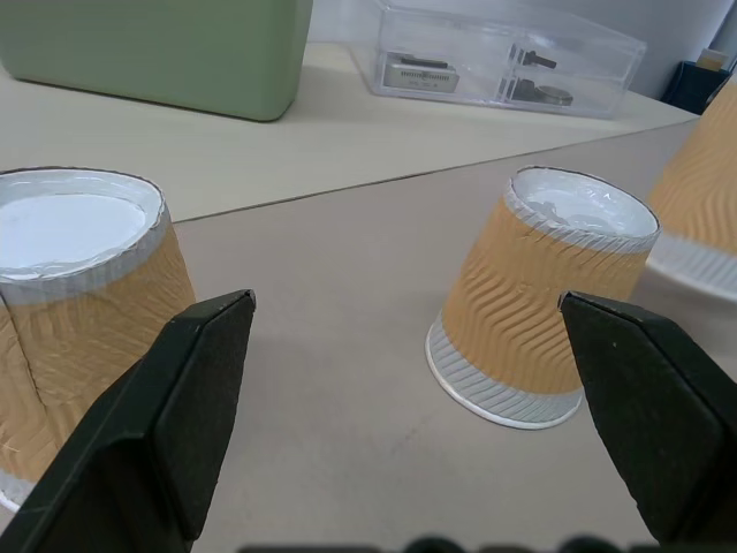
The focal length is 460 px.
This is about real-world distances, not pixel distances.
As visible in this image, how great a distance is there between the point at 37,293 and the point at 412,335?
5.97 inches

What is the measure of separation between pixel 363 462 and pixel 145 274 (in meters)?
0.098

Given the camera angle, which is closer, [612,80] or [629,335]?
[629,335]

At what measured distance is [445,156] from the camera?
0.401 metres

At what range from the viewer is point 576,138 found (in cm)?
50.3

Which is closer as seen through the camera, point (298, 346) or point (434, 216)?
point (298, 346)

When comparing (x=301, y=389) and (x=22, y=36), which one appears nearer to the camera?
(x=301, y=389)

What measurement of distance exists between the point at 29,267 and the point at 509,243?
138mm

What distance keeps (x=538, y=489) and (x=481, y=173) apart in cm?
27.7

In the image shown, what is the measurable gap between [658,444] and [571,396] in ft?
0.460

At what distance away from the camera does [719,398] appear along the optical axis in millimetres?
62

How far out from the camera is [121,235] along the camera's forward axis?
11.5 centimetres

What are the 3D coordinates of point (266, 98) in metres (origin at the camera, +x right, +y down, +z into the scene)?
(-0.086, -0.153, 0.384)

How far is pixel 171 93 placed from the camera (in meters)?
0.388

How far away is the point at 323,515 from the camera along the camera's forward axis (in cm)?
14.6

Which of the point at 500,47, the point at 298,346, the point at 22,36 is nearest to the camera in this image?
the point at 298,346

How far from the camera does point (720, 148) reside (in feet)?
0.682

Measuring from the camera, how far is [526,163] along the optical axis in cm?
41.8

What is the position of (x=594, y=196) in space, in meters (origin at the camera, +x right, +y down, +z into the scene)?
(0.085, -0.031, 0.170)

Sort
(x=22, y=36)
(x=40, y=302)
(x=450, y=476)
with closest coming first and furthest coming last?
(x=40, y=302), (x=450, y=476), (x=22, y=36)

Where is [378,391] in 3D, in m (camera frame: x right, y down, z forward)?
(0.004, 0.046, 0.189)

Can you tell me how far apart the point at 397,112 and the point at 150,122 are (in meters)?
0.242

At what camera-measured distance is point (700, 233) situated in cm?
21.3
